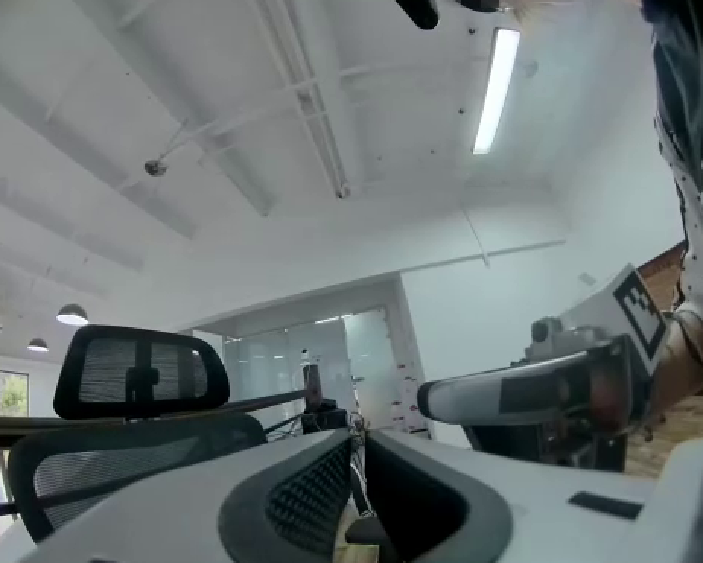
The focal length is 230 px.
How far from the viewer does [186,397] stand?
1.334 feet

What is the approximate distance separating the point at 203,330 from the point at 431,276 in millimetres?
4296

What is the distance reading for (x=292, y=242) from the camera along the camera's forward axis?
3.092 m

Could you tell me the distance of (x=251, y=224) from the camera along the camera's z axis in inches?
132.11

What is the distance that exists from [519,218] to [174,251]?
5409mm

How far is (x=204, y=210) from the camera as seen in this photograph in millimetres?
3187

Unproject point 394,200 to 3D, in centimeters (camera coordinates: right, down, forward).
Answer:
(56.8, -109.2, 300.8)

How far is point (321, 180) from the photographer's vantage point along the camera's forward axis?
308.8cm

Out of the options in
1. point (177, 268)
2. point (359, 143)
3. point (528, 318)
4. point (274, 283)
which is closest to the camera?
point (528, 318)

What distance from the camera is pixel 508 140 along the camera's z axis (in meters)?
2.369

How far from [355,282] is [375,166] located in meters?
1.525

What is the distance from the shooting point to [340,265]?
2.828 metres

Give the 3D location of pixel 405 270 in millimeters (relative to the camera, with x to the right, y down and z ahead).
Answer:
(627, -141, 2654)

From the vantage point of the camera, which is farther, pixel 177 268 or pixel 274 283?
pixel 177 268

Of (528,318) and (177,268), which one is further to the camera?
(177,268)

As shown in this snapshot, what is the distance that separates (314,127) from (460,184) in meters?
1.961

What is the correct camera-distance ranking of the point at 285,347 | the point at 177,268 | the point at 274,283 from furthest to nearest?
the point at 285,347 → the point at 177,268 → the point at 274,283

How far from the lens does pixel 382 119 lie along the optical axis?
229.3 centimetres

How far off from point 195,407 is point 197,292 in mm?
3460

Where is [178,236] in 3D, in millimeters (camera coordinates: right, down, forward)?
(-2902, -841, 3405)

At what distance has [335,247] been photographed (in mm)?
2930

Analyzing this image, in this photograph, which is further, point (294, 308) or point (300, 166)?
point (294, 308)

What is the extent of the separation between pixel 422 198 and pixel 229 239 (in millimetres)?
2871
